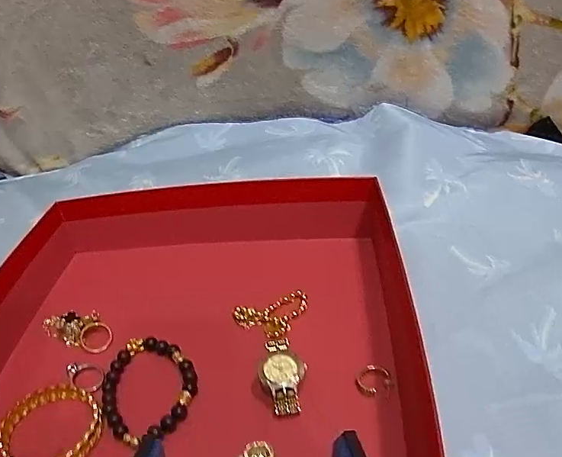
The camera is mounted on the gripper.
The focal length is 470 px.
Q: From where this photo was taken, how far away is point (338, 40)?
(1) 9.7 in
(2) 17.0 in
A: 2
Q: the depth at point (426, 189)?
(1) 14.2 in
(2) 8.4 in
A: 1
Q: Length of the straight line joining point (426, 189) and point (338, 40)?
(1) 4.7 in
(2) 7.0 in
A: 2
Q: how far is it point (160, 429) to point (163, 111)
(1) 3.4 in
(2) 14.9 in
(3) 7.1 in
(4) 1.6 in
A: 2
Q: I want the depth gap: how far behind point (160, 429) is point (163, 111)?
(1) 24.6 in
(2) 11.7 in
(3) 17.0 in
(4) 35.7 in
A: 2
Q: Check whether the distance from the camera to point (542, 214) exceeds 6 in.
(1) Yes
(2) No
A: 1
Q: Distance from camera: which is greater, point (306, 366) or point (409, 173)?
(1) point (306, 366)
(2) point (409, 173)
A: 2
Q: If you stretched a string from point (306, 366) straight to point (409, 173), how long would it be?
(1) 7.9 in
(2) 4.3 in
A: 1
